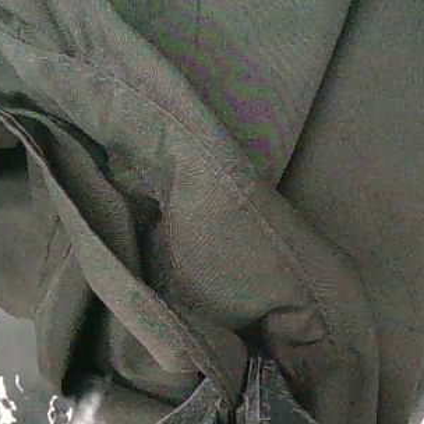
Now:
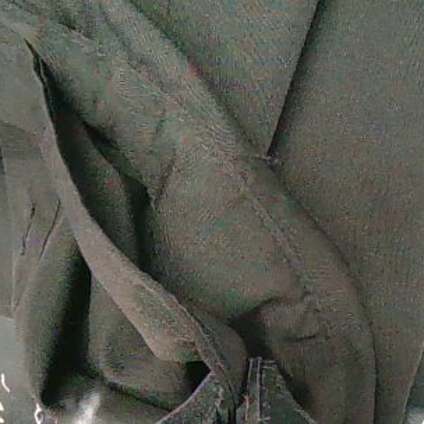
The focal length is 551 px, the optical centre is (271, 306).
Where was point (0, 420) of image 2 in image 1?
[13, 419]
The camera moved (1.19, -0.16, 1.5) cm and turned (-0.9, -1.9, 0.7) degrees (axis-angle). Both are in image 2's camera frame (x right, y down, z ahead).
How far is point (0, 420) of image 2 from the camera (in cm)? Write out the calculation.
In image 1: (13, 419)
Lens distortion: small
With the camera's turn undone = (13, 419) rotated by (0.9, 1.9, -0.7) degrees = (37, 411)
Shift in x = 37 - 0 = 37 px
Pixels from centre = 37 - 271 = -234 px
Depth = (focal length · move right - pixels from centre · move ahead) / shift = (551 · 1.19 - (-234) · 1.5) / 37 = (655.69 - (-351)) / 37 = 1006.69 / 37 = 27.2 cm
